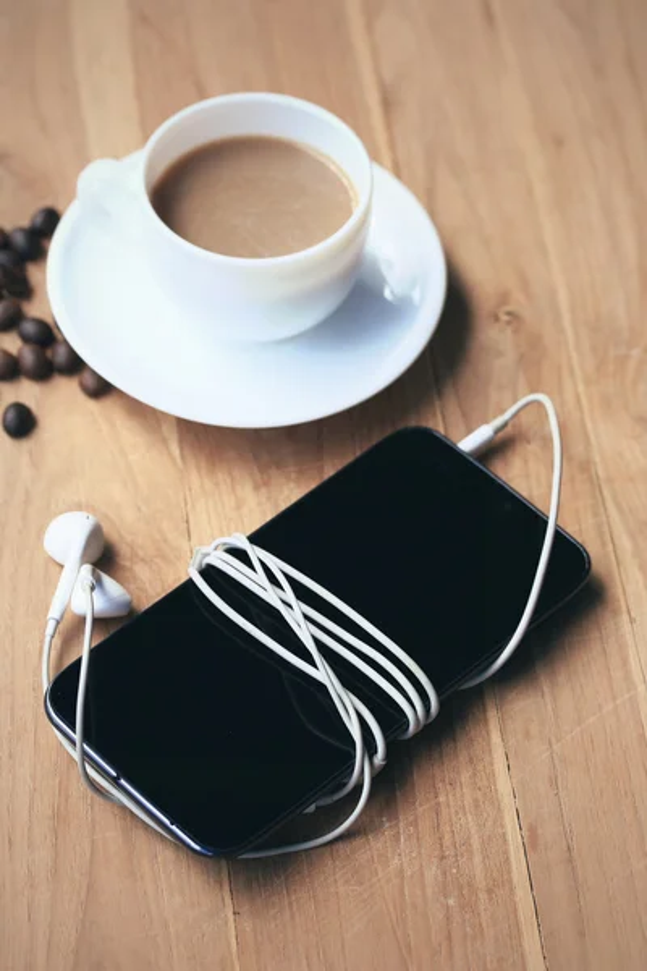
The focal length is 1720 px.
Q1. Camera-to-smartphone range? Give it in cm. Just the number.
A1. 49.4

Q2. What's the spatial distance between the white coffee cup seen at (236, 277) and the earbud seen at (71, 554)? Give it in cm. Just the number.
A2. 9.7

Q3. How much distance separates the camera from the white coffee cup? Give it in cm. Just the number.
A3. 51.8

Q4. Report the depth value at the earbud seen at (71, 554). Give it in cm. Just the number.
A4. 51.7

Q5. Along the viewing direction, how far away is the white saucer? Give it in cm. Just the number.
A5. 54.9

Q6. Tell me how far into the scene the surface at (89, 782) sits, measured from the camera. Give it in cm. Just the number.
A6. 48.5

